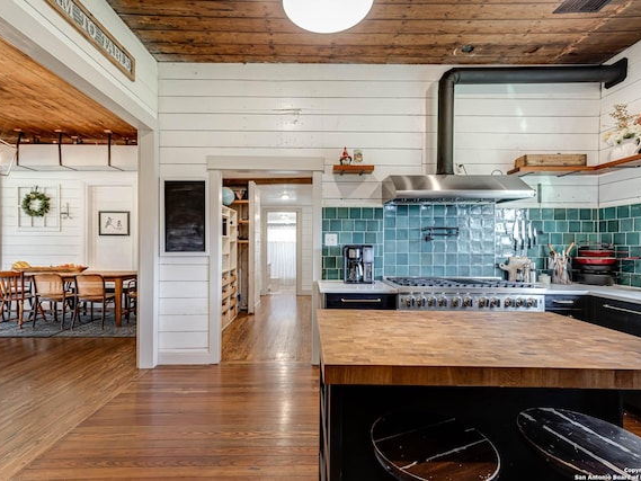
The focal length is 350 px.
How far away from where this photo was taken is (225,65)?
136 inches

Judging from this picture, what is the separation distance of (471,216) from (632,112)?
5.15 feet

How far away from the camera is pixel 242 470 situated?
1.87 metres

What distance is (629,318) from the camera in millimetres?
2511

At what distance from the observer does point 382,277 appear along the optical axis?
3495 mm

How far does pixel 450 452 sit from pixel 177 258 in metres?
3.03

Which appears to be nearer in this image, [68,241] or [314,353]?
[314,353]

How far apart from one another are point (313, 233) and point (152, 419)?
80.3 inches

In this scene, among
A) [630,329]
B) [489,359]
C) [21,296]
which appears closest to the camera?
[489,359]

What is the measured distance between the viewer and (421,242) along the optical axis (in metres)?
3.52

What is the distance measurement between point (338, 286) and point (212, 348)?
144 cm

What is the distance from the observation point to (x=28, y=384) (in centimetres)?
291

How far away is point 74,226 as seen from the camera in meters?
6.14

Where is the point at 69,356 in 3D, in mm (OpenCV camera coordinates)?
(-2638, 1218, 3637)

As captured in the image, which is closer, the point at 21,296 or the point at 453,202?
the point at 453,202

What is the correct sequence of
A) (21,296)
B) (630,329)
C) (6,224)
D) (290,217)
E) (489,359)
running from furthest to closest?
(290,217), (6,224), (21,296), (630,329), (489,359)

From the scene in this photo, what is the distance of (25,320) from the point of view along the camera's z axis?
5.20 meters

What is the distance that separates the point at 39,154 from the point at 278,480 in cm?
634

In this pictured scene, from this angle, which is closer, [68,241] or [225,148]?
[225,148]

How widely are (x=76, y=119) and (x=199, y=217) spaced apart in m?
2.84

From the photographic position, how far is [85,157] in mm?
5685

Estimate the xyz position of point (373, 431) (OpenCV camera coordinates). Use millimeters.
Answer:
(166, 601, 1114)

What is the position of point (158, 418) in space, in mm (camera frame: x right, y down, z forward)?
(-1109, 1216, 2384)
